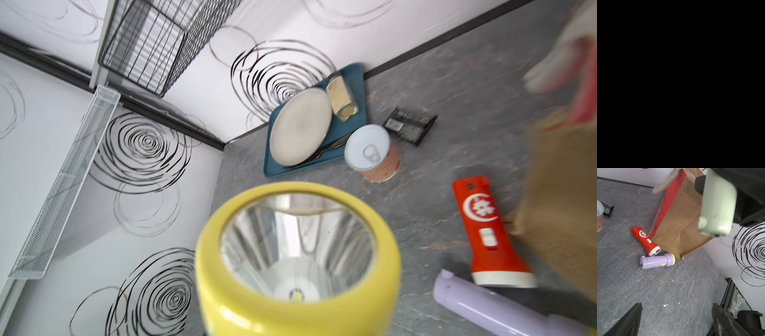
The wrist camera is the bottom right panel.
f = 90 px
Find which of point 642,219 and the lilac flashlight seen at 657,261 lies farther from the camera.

Point 642,219

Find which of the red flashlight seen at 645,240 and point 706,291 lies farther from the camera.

Point 706,291

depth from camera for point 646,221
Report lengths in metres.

0.413 metres

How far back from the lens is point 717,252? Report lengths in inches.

24.9 inches

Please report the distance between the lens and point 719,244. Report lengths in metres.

0.610 metres

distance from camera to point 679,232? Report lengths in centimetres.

36.1 centimetres

